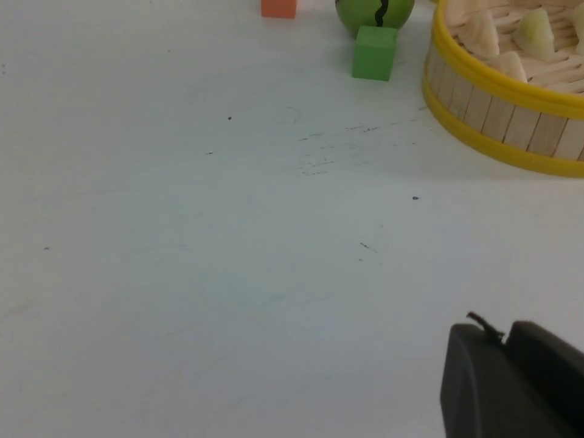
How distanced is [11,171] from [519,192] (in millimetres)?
398

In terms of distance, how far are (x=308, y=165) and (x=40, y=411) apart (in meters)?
0.255

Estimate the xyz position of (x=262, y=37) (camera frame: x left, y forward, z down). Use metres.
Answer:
(0.031, 0.574, -0.189)

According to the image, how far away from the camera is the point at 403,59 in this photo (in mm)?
541

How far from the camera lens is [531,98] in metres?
0.394

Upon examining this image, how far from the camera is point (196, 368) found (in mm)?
323

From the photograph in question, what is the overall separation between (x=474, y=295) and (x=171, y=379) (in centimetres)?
19.6

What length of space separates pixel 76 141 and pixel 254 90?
0.164m

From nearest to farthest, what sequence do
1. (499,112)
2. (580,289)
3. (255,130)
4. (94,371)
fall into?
(94,371) → (580,289) → (499,112) → (255,130)

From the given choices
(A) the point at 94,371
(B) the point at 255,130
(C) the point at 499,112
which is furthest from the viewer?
(B) the point at 255,130

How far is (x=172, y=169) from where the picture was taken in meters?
0.440

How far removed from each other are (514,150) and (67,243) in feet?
1.118

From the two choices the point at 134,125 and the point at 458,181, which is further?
the point at 134,125

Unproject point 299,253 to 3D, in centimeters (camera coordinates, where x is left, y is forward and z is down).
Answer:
(-0.5, 38.1, 2.4)

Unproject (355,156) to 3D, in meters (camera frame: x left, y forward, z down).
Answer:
(-0.052, 0.449, -0.051)

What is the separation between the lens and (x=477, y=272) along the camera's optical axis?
36.9cm

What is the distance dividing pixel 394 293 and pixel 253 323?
9.3 cm

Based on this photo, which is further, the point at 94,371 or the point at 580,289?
the point at 580,289

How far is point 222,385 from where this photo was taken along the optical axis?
316 millimetres

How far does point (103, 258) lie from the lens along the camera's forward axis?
380 millimetres

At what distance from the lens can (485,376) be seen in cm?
9.0

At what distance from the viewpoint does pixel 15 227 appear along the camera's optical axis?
40.1 centimetres

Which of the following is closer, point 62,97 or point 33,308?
point 33,308
